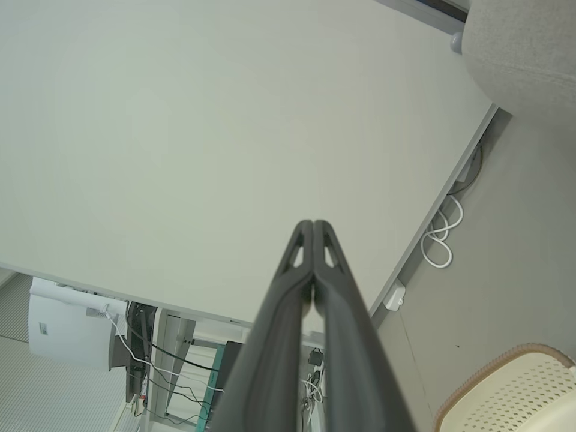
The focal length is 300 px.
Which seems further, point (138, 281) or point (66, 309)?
point (66, 309)

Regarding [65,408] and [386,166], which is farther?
[65,408]

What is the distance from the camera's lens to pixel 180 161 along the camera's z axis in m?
0.74

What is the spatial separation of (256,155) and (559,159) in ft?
2.12

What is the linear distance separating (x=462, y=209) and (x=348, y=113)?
0.41 m

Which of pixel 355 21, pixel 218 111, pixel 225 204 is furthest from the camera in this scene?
pixel 225 204

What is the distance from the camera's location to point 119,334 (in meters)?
1.36

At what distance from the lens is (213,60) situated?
2.060 ft

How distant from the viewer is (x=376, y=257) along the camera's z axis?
2.836 ft

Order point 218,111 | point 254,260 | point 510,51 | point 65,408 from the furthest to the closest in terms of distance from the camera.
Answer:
point 65,408, point 254,260, point 218,111, point 510,51

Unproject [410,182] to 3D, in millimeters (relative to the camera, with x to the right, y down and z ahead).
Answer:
(317, -88, 741)

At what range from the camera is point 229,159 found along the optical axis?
73.5 centimetres

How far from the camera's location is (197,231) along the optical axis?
84.2 cm

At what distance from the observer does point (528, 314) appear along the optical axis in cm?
50.1

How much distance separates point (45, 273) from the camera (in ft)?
3.06

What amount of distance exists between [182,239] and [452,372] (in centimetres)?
76.9

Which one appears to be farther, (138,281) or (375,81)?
(138,281)

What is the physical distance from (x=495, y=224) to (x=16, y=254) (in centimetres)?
130.9

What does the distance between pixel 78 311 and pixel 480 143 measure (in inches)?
64.53

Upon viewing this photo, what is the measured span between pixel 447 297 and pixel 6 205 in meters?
1.20

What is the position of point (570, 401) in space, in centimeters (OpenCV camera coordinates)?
(41.3, 27.3, 37.4)

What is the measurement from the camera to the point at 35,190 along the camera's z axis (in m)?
0.80

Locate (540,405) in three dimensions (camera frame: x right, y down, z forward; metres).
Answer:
(0.388, 0.293, 0.402)
